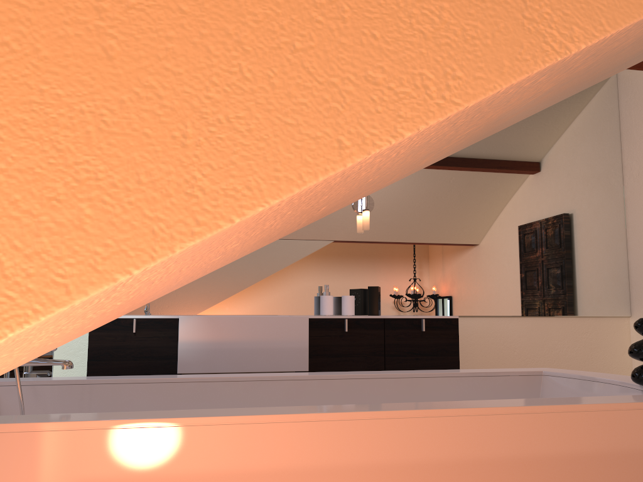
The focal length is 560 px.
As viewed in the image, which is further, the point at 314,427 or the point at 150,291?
the point at 314,427

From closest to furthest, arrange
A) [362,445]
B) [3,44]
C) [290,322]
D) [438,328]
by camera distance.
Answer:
1. [3,44]
2. [362,445]
3. [290,322]
4. [438,328]

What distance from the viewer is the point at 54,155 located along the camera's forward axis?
30 cm

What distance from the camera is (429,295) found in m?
3.33

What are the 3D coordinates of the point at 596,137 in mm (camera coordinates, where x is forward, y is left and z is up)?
(3690, -1822, 837)

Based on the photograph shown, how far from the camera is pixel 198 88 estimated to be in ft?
1.05

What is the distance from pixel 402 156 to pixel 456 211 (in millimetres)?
3095

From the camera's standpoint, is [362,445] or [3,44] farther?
[362,445]

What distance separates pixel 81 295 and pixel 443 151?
0.46 metres

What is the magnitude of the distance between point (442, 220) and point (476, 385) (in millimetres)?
1566

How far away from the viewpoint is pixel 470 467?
4.16ft

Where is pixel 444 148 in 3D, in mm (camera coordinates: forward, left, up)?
(608, -135, 125)

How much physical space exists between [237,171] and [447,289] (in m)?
3.16

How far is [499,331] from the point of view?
3.42m

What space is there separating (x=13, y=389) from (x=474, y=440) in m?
1.39

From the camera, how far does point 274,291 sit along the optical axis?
10.4ft

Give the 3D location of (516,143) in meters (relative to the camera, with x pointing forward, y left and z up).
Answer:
(3.57, -1.25, 0.77)

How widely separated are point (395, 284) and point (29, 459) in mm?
2444

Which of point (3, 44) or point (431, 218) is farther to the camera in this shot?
point (431, 218)

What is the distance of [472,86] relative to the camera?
14.0 inches

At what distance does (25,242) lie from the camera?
29 centimetres

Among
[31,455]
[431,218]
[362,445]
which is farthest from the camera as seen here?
[431,218]

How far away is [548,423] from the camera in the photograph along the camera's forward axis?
4.29ft
